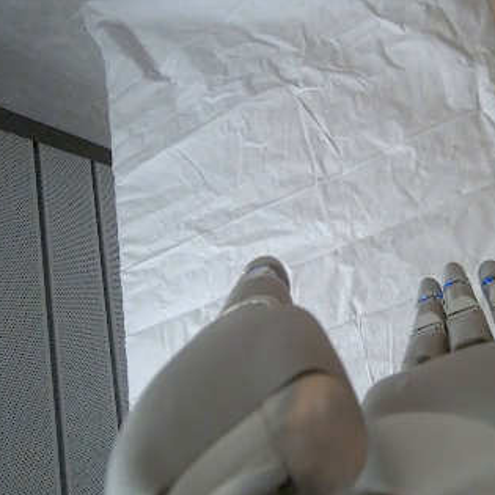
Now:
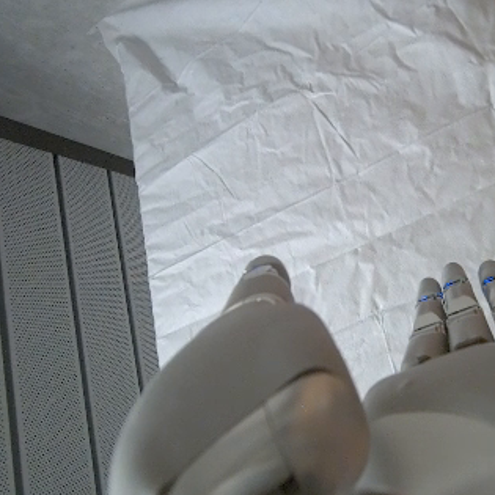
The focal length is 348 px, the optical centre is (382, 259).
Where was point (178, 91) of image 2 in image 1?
[160, 80]
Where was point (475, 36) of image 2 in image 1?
[465, 37]
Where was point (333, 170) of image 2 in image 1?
[316, 168]
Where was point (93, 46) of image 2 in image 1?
[77, 31]
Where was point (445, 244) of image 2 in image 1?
[428, 248]
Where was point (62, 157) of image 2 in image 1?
[42, 145]
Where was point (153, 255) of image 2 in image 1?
[125, 249]
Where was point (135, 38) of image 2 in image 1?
[119, 24]
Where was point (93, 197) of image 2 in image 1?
[74, 187]
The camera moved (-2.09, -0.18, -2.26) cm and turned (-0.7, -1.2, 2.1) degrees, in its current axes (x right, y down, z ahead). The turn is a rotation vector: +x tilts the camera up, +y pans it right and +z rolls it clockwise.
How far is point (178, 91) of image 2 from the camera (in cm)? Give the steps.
In image 1: (160, 80)
Lens distortion: small, but non-square pixels can throw off triangulation
Depth ≈ 81.1 cm
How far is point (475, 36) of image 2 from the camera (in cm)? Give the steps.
In image 1: (465, 37)
Lens distortion: small, but non-square pixels can throw off triangulation
Depth ≈ 58.7 cm
